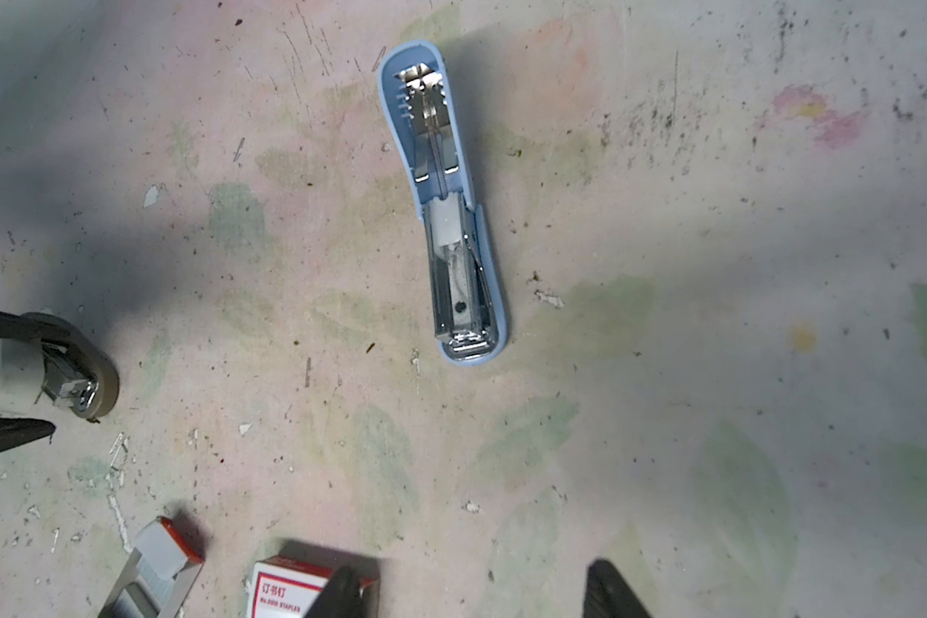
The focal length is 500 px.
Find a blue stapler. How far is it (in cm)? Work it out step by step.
Pixel: (417, 98)
Edges: (417, 209), (474, 195)
Size in the image = sqrt((474 - 417)^2 + (209 - 195)^2) = 59 px
Real size: about 2.3 cm
Distance = focal length * real size / size in the image = 500 * 2.3 / 59 = 19.5 cm
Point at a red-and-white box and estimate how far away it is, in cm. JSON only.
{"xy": [288, 583], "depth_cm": 19.6}
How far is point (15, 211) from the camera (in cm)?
31.9
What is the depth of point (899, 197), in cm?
15.4
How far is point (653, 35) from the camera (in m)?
0.19
